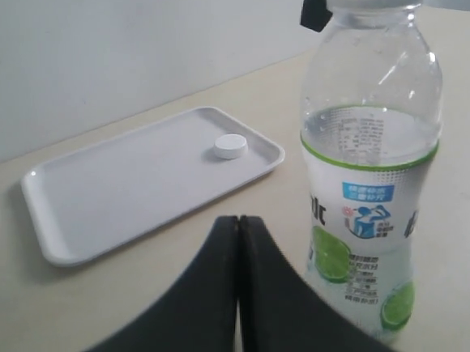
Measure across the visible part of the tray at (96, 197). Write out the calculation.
Real size ≈ 26.2 cm
Opposite edges: (33, 223), (267, 138)
Size in the image = √((267 − 33)² + (223 − 138)²) = 249 px
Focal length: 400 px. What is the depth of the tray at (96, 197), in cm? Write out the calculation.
Distance = focal length × real size / size in the image = 400 × 26.2 / 249 = 42.1 cm
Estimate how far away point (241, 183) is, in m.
0.410
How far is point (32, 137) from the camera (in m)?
0.526
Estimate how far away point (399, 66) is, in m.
0.171
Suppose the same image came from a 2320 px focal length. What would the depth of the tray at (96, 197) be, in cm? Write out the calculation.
Distance = focal length × real size / size in the image = 2320 × 26.2 / 249 = 244.1 cm
